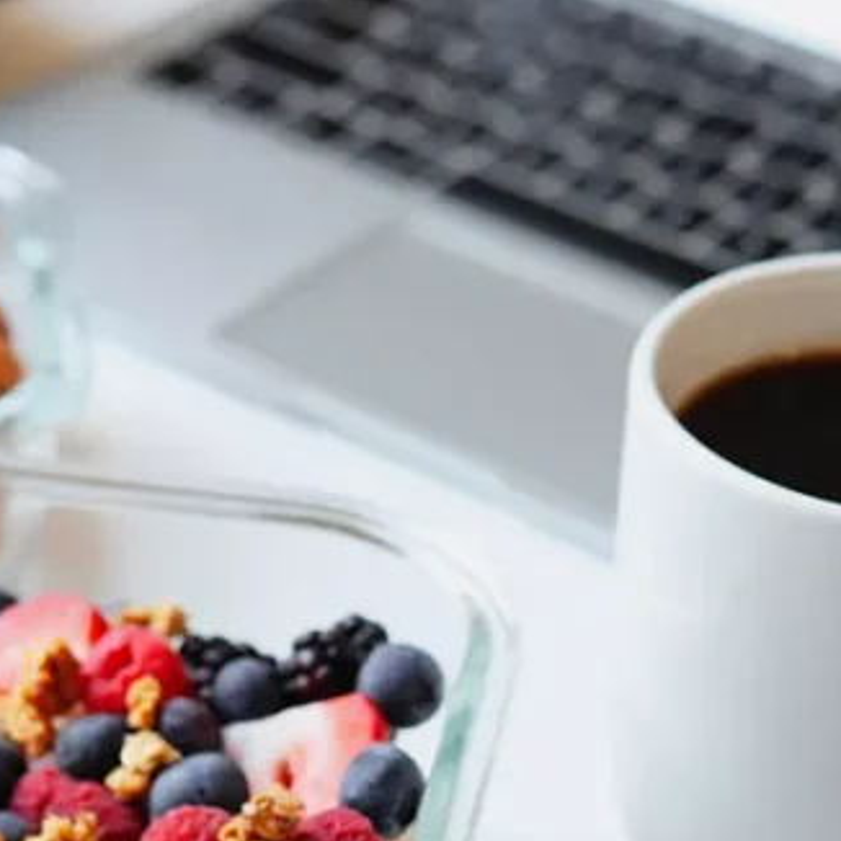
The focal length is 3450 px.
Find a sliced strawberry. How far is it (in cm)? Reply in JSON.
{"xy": [308, 746], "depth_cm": 54.5}
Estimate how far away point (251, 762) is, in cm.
55.2
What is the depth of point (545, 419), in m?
0.671
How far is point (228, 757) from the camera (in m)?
0.549
